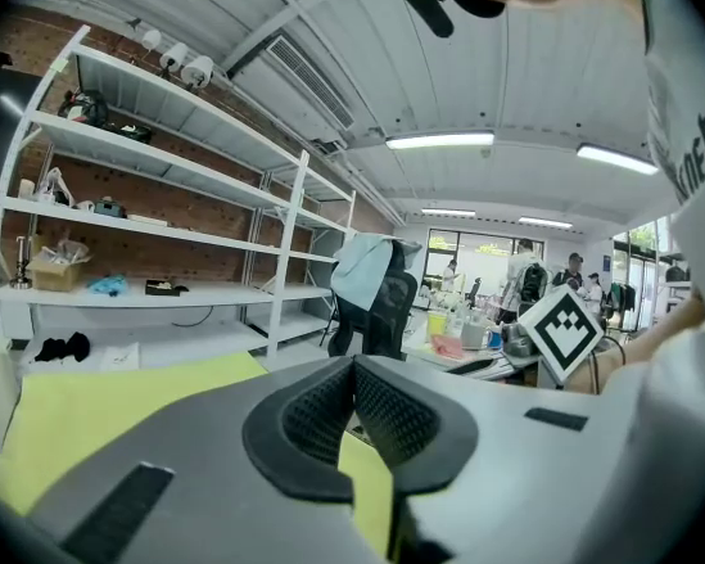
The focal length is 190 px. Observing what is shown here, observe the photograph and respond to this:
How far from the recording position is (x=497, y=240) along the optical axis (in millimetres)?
4551

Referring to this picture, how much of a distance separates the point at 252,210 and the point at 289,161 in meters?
0.718

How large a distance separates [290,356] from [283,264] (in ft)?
2.988

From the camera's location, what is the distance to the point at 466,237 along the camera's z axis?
4956mm

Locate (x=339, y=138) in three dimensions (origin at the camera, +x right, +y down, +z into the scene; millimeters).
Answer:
(-163, -1846, 2094)

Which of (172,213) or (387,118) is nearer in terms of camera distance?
(172,213)

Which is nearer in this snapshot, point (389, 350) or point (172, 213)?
point (389, 350)

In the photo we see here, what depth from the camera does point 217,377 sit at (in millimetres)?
416

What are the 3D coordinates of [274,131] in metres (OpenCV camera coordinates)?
(-0.924, -1.748, 1.783)

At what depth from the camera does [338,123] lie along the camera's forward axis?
1.826 meters

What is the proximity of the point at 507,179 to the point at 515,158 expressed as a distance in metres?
0.644

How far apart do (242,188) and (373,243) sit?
1018 mm

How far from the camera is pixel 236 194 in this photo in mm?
1338

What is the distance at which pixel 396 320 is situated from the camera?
948 mm

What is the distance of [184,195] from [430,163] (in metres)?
3.346

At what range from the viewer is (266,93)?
1274mm

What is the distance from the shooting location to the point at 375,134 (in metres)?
1.767

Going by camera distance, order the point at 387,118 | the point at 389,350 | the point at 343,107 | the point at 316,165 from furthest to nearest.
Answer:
1. the point at 316,165
2. the point at 387,118
3. the point at 343,107
4. the point at 389,350

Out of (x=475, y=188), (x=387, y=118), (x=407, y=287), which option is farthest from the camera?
(x=475, y=188)

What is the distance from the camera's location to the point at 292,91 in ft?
4.183

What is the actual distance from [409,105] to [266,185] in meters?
1.830

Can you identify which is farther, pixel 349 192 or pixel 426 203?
pixel 426 203

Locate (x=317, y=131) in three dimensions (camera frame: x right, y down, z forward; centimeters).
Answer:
(-41.6, -179.5, 190.2)
